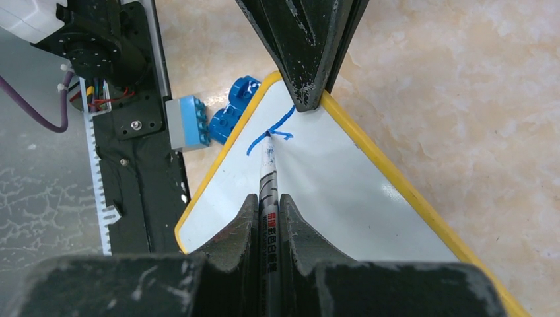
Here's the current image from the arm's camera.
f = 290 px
The marker located at x=269, y=198 is at a depth of 13 centimeters.
